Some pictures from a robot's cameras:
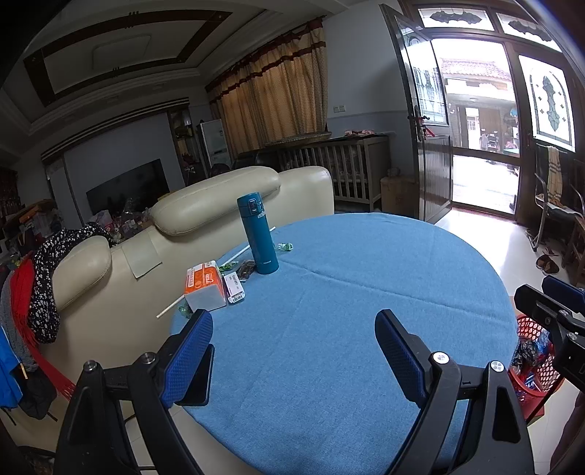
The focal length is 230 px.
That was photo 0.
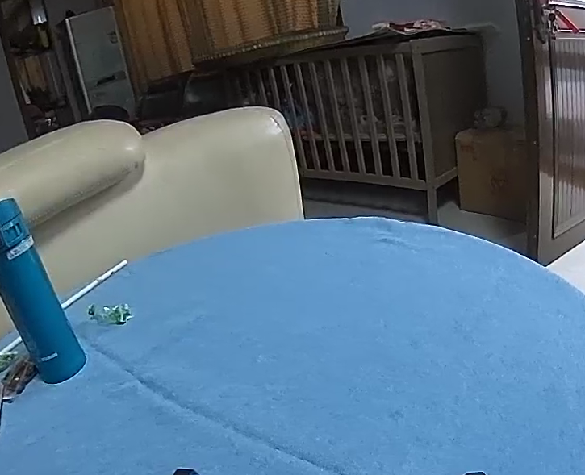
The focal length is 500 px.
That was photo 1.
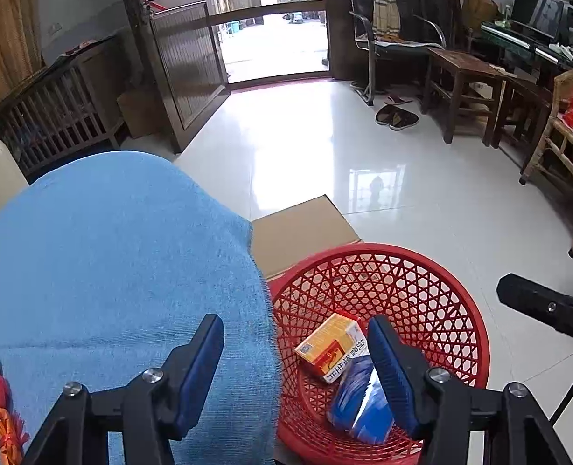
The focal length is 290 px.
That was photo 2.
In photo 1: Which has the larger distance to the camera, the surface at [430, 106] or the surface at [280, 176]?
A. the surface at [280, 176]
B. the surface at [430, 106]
B
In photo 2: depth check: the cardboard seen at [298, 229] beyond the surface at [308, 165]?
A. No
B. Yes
A
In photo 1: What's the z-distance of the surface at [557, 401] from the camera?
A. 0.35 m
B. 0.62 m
A
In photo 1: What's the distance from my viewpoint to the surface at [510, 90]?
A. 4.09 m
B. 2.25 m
B
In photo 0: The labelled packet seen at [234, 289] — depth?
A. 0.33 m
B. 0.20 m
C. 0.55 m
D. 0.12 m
C
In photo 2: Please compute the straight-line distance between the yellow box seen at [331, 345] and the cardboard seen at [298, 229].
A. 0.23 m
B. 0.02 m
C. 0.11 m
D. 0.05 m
A
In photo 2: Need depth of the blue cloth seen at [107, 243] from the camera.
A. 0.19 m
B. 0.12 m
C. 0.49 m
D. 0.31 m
D
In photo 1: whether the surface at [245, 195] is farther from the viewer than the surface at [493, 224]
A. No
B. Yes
A
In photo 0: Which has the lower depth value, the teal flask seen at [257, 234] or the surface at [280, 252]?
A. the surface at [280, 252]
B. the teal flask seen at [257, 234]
B
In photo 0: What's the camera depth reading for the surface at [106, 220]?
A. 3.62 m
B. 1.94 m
B
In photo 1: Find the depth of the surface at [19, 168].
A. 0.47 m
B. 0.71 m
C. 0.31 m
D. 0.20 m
B
